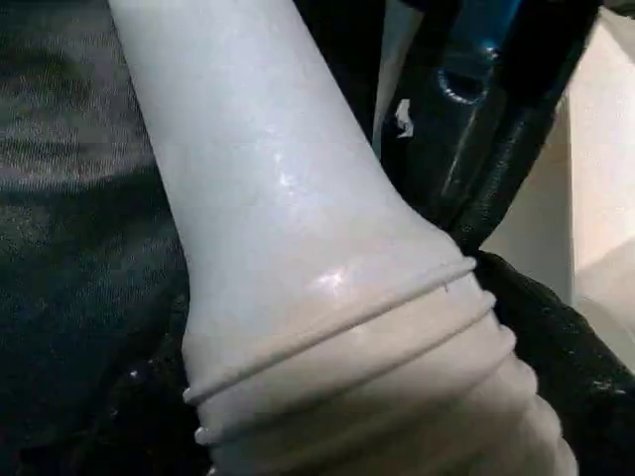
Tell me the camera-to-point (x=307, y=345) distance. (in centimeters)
about 5.4 centimetres

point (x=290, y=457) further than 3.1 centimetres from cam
yes

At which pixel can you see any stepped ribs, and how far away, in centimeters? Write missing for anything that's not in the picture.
(x=397, y=377), 5.4 centimetres

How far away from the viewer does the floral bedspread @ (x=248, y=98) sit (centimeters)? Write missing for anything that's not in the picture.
missing

